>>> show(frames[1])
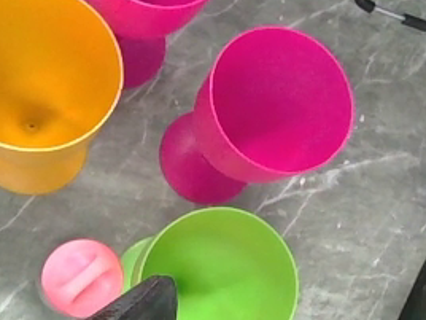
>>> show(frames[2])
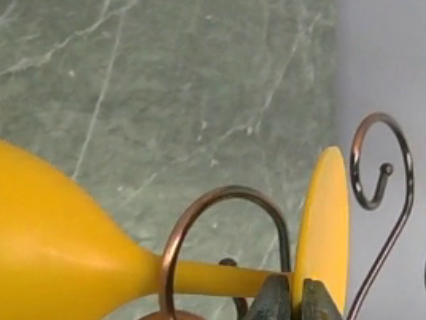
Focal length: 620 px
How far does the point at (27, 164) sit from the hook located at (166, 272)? approx. 4.0 cm
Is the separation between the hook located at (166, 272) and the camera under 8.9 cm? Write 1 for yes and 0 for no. 0
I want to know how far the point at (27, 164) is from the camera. approx. 14.7 cm
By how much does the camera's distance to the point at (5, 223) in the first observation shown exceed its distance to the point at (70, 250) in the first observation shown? approx. 11.2 cm
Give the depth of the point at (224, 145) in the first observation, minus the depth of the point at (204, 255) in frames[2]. -32.7 cm
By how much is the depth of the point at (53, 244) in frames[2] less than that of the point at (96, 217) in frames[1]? 33.2 cm
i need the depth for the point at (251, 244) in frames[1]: approx. 34.9 cm
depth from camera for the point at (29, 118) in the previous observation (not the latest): approx. 42.3 cm
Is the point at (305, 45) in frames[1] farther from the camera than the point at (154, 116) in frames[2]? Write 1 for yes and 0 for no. 0
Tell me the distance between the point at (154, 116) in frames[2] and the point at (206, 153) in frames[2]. approx. 7.9 cm
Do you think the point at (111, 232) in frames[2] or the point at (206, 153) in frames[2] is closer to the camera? the point at (111, 232) in frames[2]
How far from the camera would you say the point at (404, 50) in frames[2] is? approx. 86.3 cm
